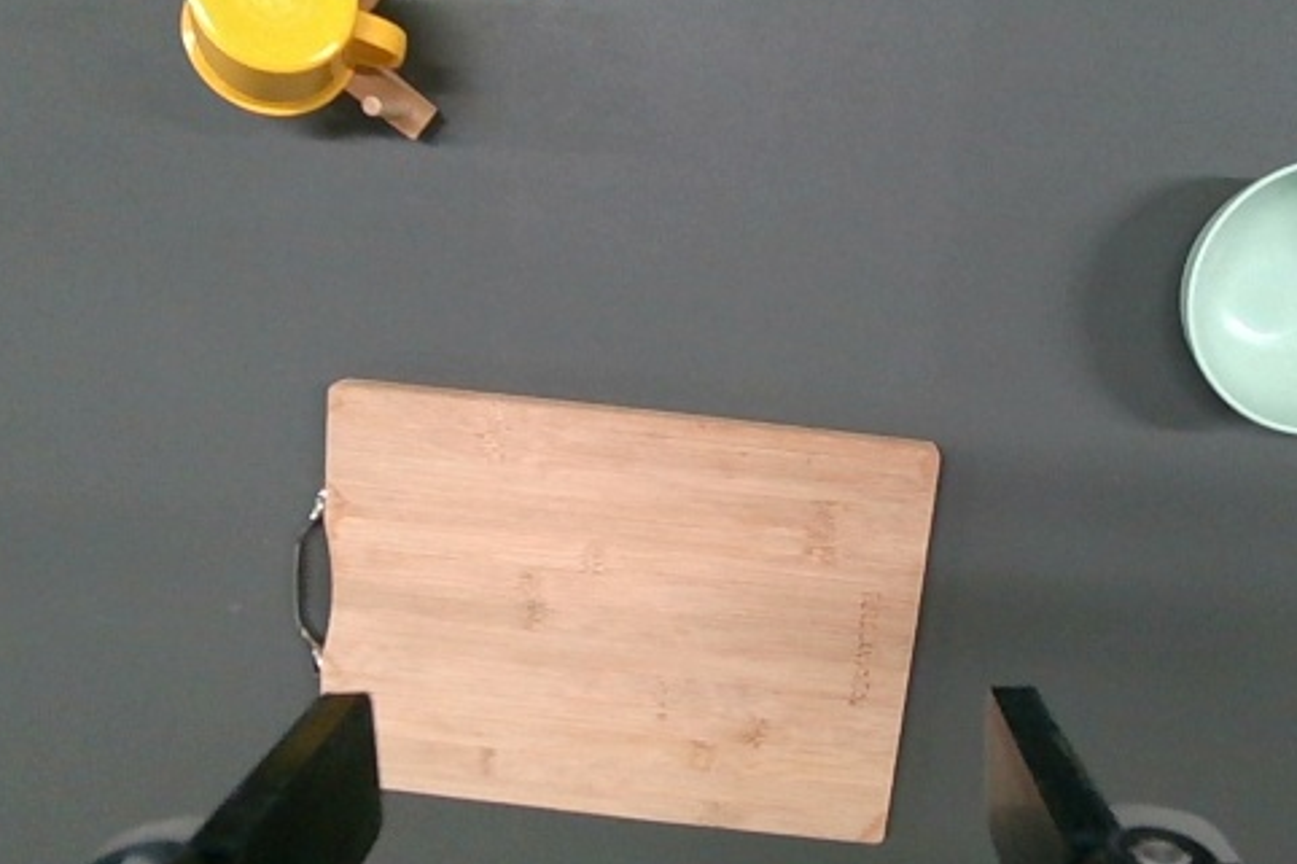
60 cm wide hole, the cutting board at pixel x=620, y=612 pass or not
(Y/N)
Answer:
Y
